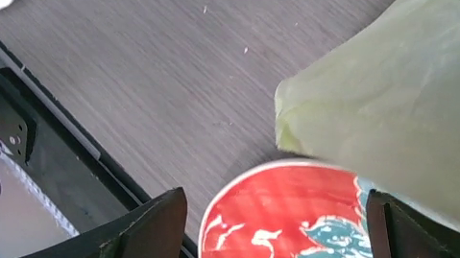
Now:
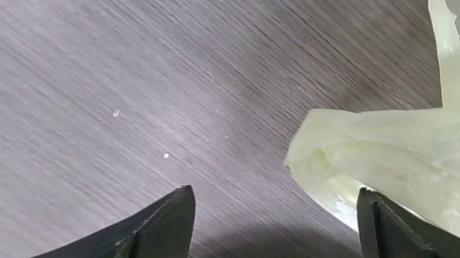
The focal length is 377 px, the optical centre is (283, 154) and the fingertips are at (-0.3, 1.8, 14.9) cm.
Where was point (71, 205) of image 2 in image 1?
[181, 103]
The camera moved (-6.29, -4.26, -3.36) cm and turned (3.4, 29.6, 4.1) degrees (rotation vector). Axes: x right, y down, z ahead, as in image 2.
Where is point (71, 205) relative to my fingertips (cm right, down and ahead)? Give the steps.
In image 1: (181, 103)
Lens distortion: small
With the camera's turn undone = (181, 103) rotated by (-3.4, -29.6, -4.1) degrees = (-93, 131)
Parallax in x = -93 − 71 = -164 px
Pixels from centre = -93 − 283 = -376 px
Depth = (focal length × move right − pixels from centre × move ahead) / parallax = (377 × (-6.29) − (-376) × (-3.36)) / (-164) = (-2371.33 − 1263.36) / (-164) = -3634.69 / (-164) = 22.2 cm
Right of the camera ≈ -12.7 cm
Down from the camera ≈ 3.1 cm
Offset = (right, down, depth) − fingertips = (-12.7, 3.1, 22.2) − (-0.3, 1.8, 14.9) = (-12.4, 1.3, 7.3) cm
If I closed now, would that point be between the fingertips? no
